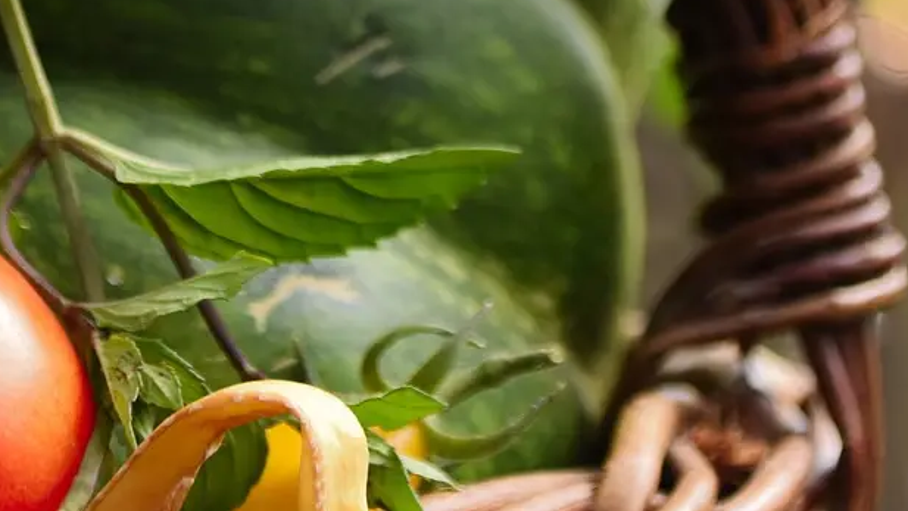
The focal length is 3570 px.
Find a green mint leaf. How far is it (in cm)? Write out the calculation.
Pixel: (306, 196)
Opposite edges: (121, 181), (512, 156)
Span in the image = sqrt((512 - 121)**2 + (181 - 156)**2) = 392 px
Actual span ~ 4.9 cm
Depth = focal length * actual span / span in the image = 3570 * 4.9 / 392 = 44.6 cm
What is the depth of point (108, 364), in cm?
43.3
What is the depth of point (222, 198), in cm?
44.6
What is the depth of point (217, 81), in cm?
53.5
